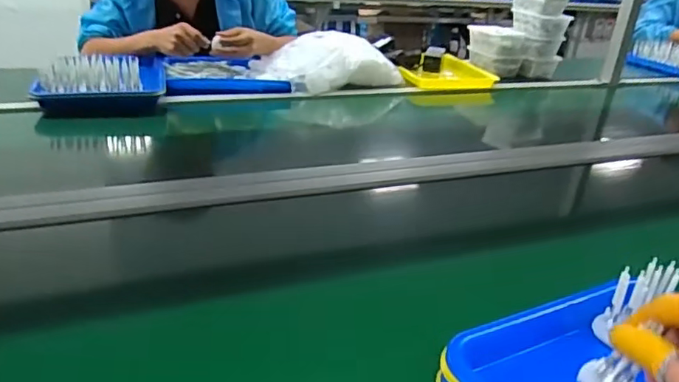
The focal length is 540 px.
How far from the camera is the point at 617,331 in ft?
1.104

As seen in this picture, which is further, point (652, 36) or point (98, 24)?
point (652, 36)

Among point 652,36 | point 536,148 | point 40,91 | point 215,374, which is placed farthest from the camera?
point 652,36

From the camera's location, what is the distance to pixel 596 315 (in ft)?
1.506

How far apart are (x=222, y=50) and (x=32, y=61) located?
1.073m

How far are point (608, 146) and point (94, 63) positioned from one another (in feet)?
4.342

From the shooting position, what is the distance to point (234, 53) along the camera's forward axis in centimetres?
125.8

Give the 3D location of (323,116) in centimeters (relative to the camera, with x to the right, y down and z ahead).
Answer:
(-3.7, -17.6, 126.9)

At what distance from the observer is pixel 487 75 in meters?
1.364

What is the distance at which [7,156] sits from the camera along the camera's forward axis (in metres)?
1.338

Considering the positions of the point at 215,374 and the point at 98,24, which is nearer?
the point at 215,374

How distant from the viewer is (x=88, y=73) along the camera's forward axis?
1.050 meters

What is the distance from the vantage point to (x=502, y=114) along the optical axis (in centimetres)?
153.5

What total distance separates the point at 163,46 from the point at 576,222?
1313 mm

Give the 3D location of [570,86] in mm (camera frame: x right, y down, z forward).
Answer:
(610, -276, 1415)

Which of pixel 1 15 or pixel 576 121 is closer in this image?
pixel 576 121

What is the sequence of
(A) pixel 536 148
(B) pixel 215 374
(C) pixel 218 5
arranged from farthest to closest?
(A) pixel 536 148, (C) pixel 218 5, (B) pixel 215 374

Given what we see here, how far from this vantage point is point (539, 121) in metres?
1.482

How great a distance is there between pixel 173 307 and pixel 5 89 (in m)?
0.900

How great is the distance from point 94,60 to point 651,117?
5.770ft

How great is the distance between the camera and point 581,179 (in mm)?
1577

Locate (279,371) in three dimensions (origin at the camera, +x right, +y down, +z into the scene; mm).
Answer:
(-93, 277, 823)

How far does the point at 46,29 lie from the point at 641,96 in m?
2.076
